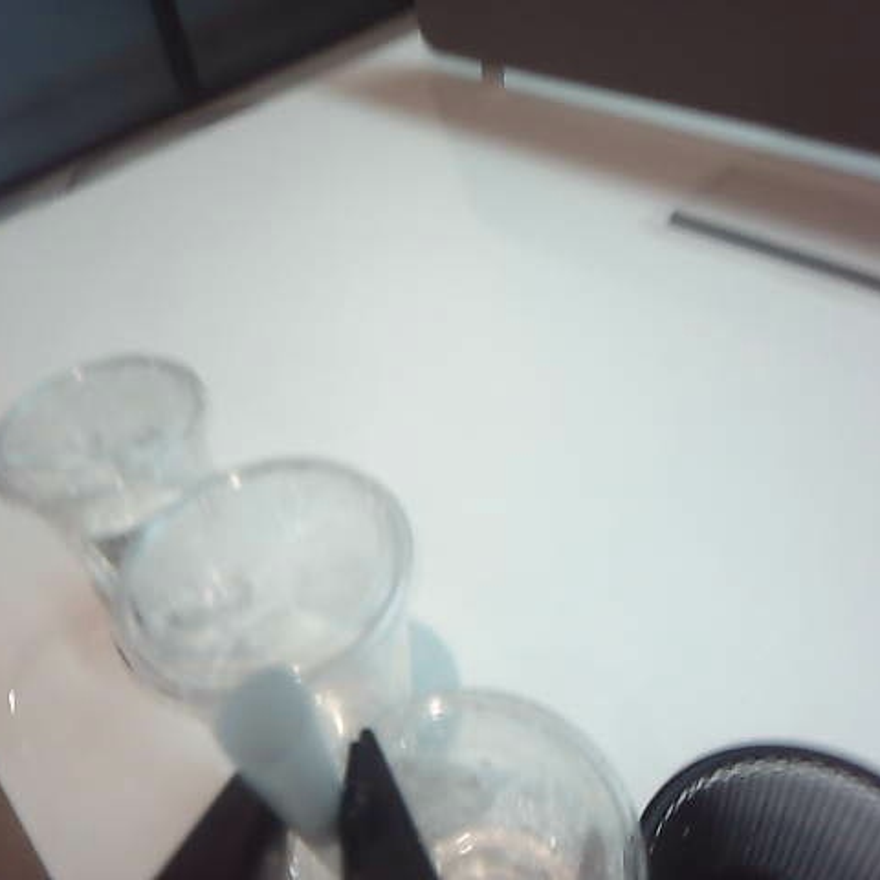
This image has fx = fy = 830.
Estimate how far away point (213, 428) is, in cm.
54.4
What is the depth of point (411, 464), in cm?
49.2
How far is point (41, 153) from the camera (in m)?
2.797
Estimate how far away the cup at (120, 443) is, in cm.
35.1
